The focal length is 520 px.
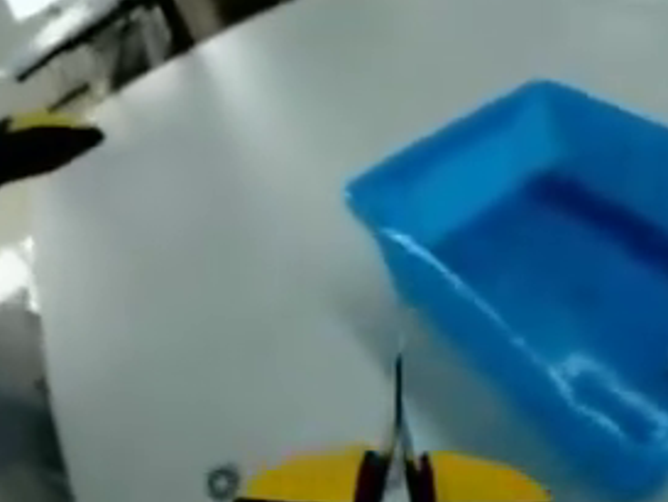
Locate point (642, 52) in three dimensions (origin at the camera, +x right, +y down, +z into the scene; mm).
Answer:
(237, -150, 328)

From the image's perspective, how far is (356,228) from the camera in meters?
0.289

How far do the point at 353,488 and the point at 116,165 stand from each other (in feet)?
1.533

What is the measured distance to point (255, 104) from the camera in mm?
469

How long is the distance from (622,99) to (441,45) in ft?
0.646

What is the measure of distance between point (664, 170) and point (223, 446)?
0.734ft

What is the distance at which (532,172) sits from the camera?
258mm

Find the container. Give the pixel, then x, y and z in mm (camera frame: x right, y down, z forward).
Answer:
(593, 268), at (114, 10, 209)

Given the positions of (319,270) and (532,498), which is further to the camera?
(319,270)

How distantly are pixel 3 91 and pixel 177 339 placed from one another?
4146 millimetres

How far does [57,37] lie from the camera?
69.2cm

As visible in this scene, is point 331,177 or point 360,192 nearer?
point 360,192

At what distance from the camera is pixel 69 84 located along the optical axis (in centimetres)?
357.8

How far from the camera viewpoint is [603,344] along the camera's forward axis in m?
0.183

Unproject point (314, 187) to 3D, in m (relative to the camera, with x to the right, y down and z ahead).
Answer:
(-0.013, -0.041, 0.333)

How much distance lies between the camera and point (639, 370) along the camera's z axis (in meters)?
0.168

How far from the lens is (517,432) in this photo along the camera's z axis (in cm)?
17.4

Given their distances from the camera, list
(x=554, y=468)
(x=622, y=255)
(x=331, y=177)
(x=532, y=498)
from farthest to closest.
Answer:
(x=331, y=177) → (x=622, y=255) → (x=554, y=468) → (x=532, y=498)
